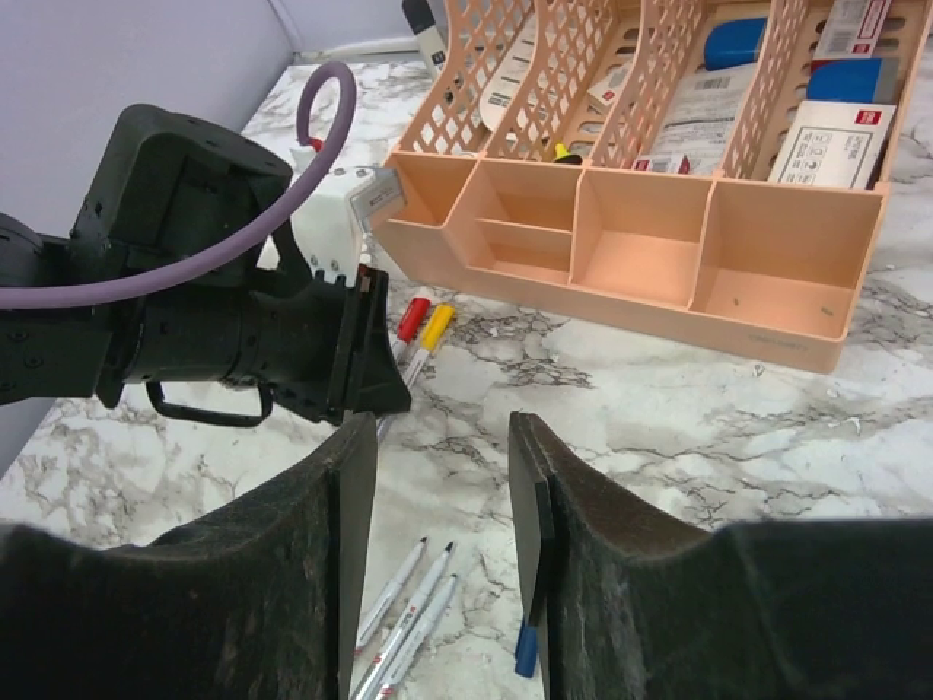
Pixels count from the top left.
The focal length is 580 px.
From the camera's view, is the claim 'the yellow cap at <442, 314> is not right of the blue cap at <866, 79>' mistaken? no
Suppose the frame were flipped horizontally; would the yellow cap at <442, 314> then be leftward of the blue cap at <866, 79>? no
